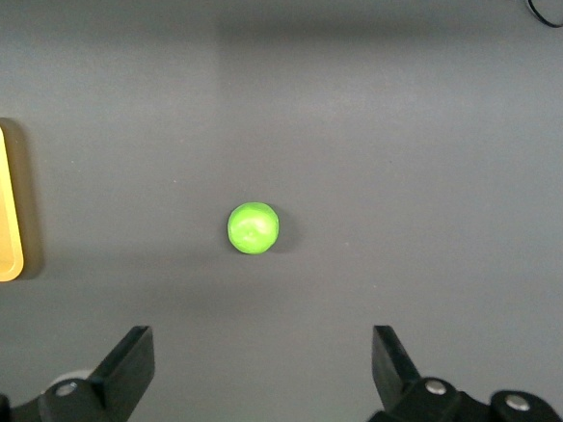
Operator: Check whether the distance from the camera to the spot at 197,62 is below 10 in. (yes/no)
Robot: no
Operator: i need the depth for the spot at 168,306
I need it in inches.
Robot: Estimated at 25.0 in.
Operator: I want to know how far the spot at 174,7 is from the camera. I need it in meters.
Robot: The camera is 0.549 m from the spot at 174,7.
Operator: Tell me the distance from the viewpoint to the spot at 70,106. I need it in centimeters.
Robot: It's about 57.6 cm away.
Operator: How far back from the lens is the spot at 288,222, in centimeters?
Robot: I'd estimate 60.8 cm.
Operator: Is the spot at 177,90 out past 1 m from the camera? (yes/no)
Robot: no
